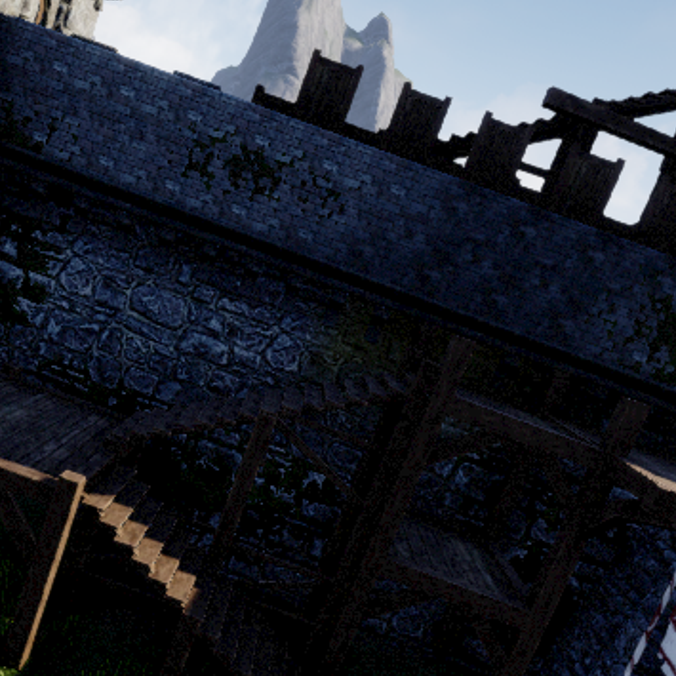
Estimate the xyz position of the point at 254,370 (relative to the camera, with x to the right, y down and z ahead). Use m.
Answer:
(-1.98, 0.76, 13.77)

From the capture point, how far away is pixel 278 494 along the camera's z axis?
14.1 meters

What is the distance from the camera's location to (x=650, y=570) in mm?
13264

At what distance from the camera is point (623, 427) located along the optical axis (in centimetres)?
1055

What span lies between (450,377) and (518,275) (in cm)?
406

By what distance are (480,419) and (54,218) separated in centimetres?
1003

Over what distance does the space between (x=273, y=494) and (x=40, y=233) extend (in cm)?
800

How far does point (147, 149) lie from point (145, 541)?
8.00 meters

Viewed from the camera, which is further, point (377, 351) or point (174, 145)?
point (377, 351)

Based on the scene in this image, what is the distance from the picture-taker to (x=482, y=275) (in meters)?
13.3

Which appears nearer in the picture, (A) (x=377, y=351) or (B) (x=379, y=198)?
(B) (x=379, y=198)

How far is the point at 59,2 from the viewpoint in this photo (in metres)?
16.6

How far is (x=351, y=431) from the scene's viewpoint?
14021 millimetres

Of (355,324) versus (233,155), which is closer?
(233,155)

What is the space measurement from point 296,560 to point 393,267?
7.21 m

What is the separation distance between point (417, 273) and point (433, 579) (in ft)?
20.0

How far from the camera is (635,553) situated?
46.2ft

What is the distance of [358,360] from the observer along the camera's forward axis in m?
13.9

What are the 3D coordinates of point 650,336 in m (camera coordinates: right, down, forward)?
(6.43, -0.01, 13.58)

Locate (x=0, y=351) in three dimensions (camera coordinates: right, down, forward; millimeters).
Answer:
(-7906, 318, 13436)

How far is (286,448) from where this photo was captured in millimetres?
13999
